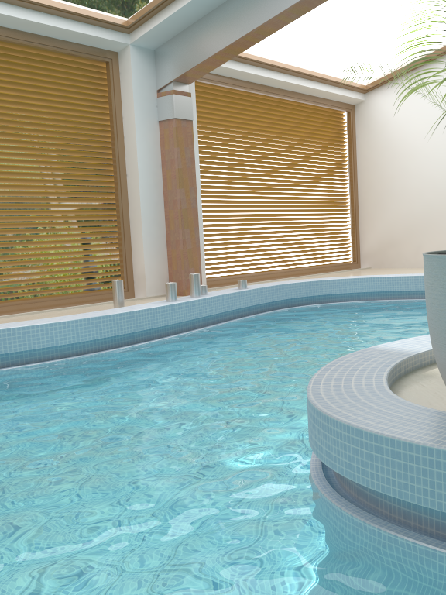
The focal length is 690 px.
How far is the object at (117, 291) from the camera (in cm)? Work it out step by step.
Edges: (117, 279), (119, 307)
True span: about 29.6 cm
Span in pixels = sqrt((119 - 117)^2 + (307 - 279)^2) = 28 px
Distance = focal length * true span / span in pixels = 690 * 29.6 / 28 = 729.4 cm
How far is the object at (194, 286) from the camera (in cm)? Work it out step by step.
Edges: (194, 273), (196, 297)
True span: about 26.5 cm
Span in pixels = sqrt((196 - 194)^2 + (297 - 273)^2) = 24 px
Distance = focal length * true span / span in pixels = 690 * 26.5 / 24 = 761.9 cm
